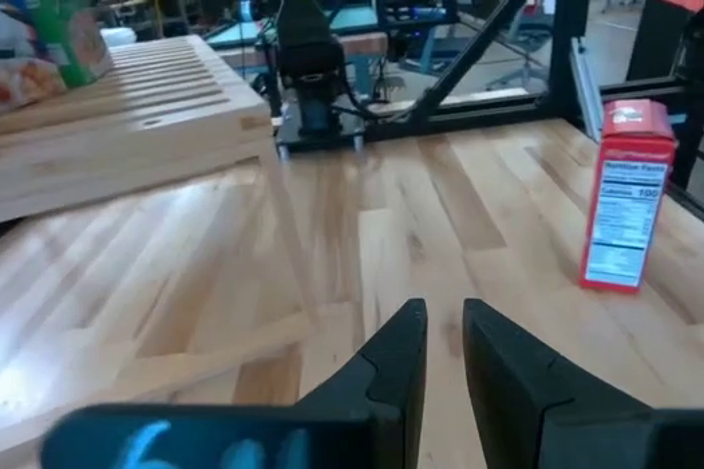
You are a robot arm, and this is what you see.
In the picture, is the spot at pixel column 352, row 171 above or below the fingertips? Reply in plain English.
In the picture, the spot at pixel column 352, row 171 is above the fingertips.
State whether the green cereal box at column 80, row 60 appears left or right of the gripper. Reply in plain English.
Aligning the TCP with the green cereal box at column 80, row 60 requires a shift to the left.
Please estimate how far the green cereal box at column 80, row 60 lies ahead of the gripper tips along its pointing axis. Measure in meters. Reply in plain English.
Depth-wise, along the approach, the green cereal box at column 80, row 60 lies in front of the fingers by 0.237 m.
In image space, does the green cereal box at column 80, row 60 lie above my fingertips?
Yes.
